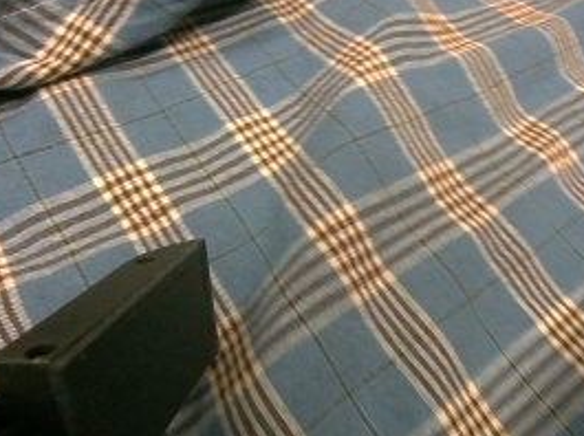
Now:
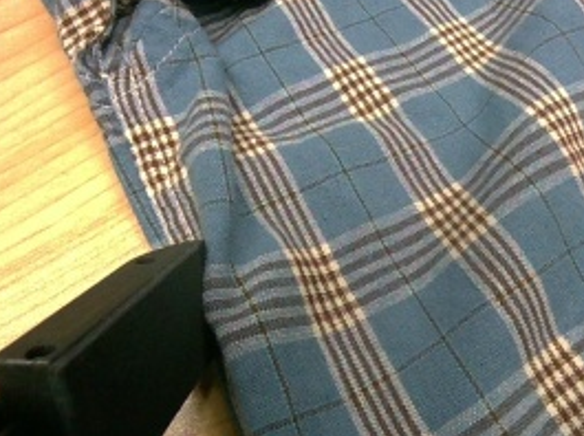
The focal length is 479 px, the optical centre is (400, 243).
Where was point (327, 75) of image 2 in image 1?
[96, 185]
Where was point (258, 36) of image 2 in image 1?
[13, 137]
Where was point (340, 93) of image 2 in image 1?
[111, 205]
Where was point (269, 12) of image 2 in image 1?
[31, 107]
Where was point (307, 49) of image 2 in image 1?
[75, 152]
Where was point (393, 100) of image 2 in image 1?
[173, 211]
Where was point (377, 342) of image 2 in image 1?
out of view
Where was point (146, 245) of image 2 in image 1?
out of view
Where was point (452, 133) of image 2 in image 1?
[238, 249]
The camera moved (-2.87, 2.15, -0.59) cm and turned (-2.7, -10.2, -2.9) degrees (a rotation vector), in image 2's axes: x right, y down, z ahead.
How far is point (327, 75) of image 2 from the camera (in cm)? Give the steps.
In image 1: (96, 185)
Lens distortion: small
Corrected for the turn = (96, 185) rotated by (2.7, 10.2, 2.9) degrees = (206, 156)
Disparity in x = 206 - 327 = -121 px
Pixels from centre = 206 - 400 = -194 px
Depth = (focal length * move right - pixels from centre * move ahead) / disparity = (479 * (-2.87) - (-194) * (-0.59)) / (-121) = (-1374.73 - 114.46) / (-121) = -1489.19 / (-121) = 12.3 cm
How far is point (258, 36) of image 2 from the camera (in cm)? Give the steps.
In image 1: (13, 137)
Lens distortion: small
Corrected for the turn = (13, 137) rotated by (2.7, 10.2, 2.9) degrees = (139, 111)
Disparity in x = 139 - 258 = -119 px
Pixels from centre = 139 - 400 = -261 px
Depth = (focal length * move right - pixels from centre * move ahead) / disparity = (479 * (-2.87) - (-261) * (-0.59)) / (-119) = (-1374.73 - 153.99) / (-119) = -1528.72 / (-119) = 12.8 cm
